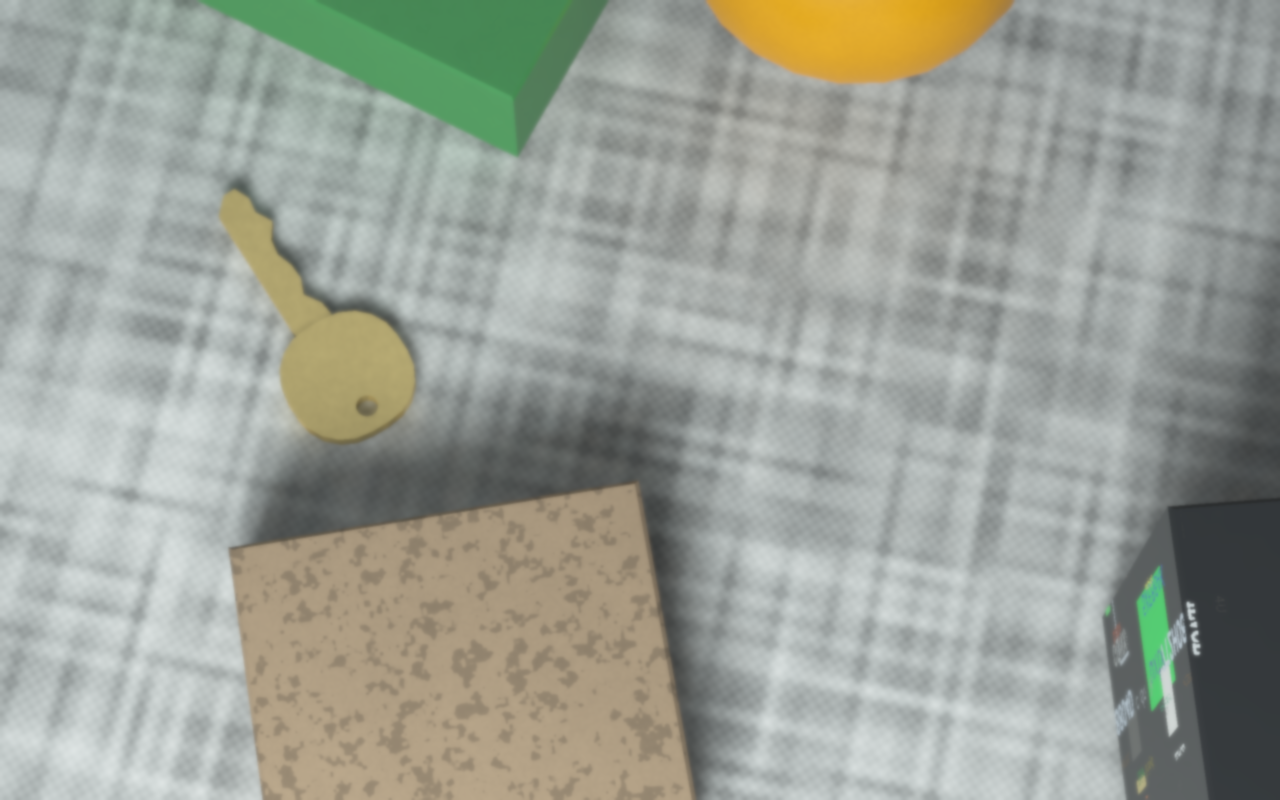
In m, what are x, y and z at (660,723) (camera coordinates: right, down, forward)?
(0.003, 0.054, 0.525)

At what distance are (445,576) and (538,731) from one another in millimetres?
31

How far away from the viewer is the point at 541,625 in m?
0.530

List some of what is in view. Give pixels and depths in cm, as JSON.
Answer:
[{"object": "key", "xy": [325, 344], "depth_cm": 56.5}]

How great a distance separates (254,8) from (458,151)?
0.151ft

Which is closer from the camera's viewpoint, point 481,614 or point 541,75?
point 481,614

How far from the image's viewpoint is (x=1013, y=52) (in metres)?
0.588

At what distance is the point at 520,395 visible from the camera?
56.5cm

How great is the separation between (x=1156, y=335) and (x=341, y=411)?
14.9 cm

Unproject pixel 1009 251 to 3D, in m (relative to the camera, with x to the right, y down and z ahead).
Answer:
(0.068, -0.027, 0.575)

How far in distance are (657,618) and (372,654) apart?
0.160 feet

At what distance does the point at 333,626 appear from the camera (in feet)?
1.737

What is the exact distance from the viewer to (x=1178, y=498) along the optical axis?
56.0cm

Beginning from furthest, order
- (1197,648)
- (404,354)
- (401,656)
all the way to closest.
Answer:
(404,354), (401,656), (1197,648)

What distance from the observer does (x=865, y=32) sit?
21.38 inches

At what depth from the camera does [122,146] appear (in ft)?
1.904

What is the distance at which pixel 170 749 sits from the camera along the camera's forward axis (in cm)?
54.5

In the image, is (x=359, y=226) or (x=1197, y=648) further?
(x=359, y=226)
